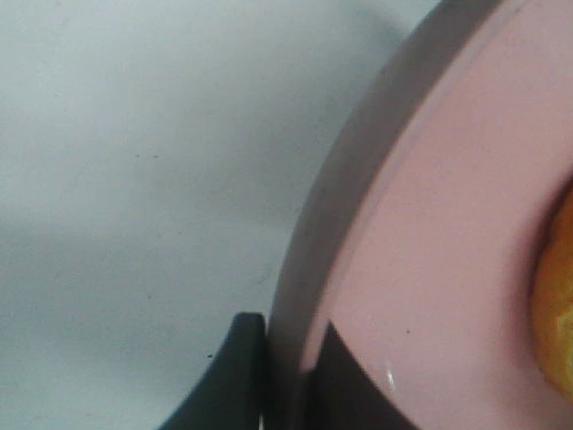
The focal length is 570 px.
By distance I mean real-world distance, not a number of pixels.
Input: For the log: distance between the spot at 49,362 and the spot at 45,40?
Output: 12.6 centimetres or so.
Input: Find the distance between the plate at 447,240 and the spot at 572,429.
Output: Roughly 7.9 centimetres.
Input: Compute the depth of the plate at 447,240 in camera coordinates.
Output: 12.4 centimetres from the camera.
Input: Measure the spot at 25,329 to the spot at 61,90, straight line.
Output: Close to 9.3 centimetres.
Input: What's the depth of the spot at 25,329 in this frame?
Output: About 21.7 centimetres.
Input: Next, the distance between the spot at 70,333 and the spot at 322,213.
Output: Looks like 17.4 centimetres.
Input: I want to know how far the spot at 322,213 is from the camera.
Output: Roughly 8.9 centimetres from the viewpoint.
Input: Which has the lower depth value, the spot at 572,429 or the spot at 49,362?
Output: The spot at 572,429, it seems.
